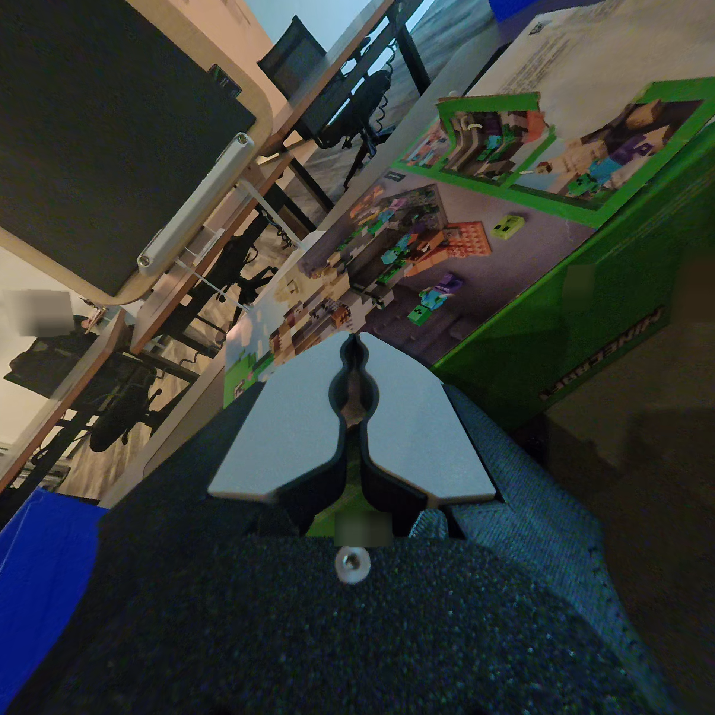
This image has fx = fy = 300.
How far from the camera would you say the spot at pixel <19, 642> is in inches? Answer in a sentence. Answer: The camera is 11.1 inches from the spot at pixel <19, 642>.
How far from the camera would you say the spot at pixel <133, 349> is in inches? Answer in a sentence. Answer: The camera is 55.8 inches from the spot at pixel <133, 349>.
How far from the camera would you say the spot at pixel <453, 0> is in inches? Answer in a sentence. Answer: The camera is 145.8 inches from the spot at pixel <453, 0>.
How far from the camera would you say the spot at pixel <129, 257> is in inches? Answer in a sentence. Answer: The camera is 14.2 inches from the spot at pixel <129, 257>.
